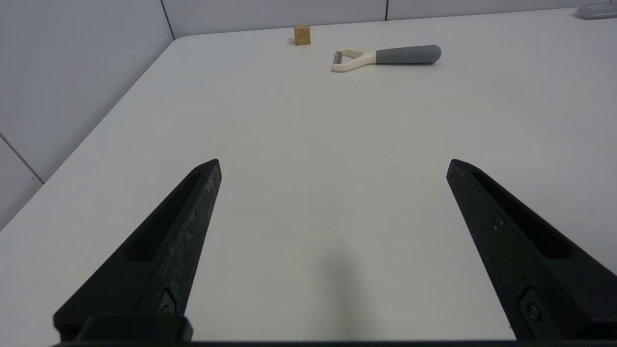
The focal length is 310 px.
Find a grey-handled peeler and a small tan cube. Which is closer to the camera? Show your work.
Grey-handled peeler: pixel (421, 54), depth ≈ 40.0 cm
Small tan cube: pixel (301, 29), depth ≈ 49.1 cm
Compare the depths: 40.0 < 49.1
Closer: grey-handled peeler
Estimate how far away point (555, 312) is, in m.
0.068
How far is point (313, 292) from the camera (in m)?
0.185
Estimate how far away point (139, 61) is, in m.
0.478
